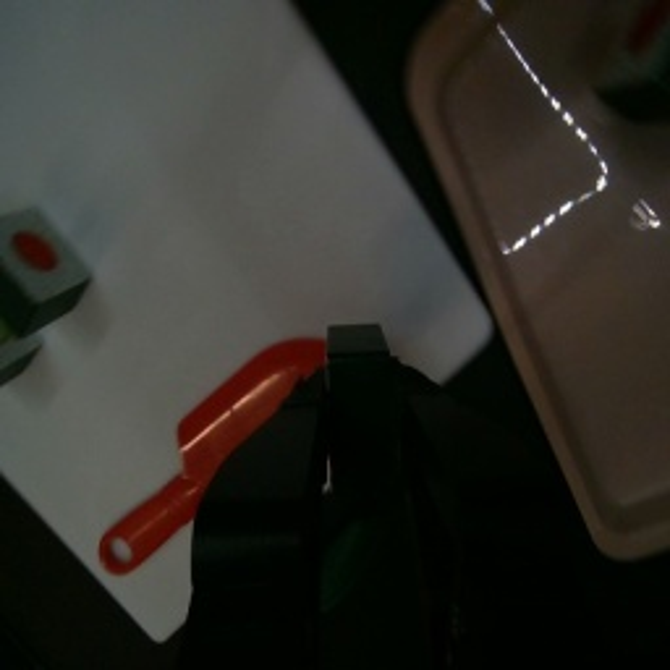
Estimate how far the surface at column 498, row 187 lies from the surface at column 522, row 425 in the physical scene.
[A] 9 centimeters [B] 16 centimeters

[A] 9 centimeters

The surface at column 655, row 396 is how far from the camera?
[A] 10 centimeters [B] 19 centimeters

[B] 19 centimeters

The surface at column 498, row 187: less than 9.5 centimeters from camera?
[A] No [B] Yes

[A] No

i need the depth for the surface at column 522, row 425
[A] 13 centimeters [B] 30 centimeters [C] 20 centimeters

[C] 20 centimeters

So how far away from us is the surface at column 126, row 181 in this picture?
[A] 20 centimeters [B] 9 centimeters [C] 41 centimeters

[A] 20 centimeters

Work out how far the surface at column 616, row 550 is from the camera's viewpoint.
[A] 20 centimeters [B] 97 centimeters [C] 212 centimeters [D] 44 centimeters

[A] 20 centimeters

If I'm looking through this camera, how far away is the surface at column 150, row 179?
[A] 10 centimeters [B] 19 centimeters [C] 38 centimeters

[B] 19 centimeters

